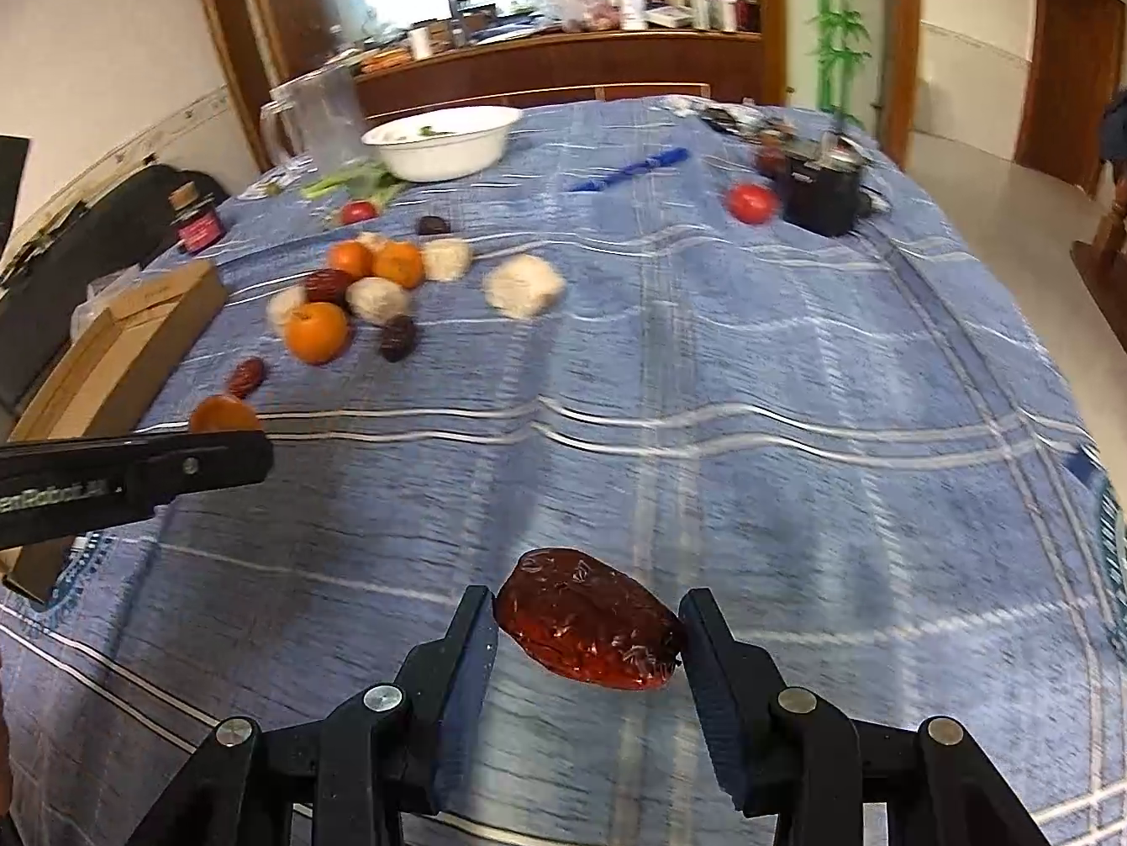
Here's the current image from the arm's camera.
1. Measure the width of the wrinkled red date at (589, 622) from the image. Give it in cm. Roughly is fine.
3 cm
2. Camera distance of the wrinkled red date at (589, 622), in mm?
105 mm
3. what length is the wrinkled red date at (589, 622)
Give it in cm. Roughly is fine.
4 cm
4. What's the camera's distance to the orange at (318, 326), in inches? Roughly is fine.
10 in
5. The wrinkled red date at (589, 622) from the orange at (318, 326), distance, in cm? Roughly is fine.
23 cm
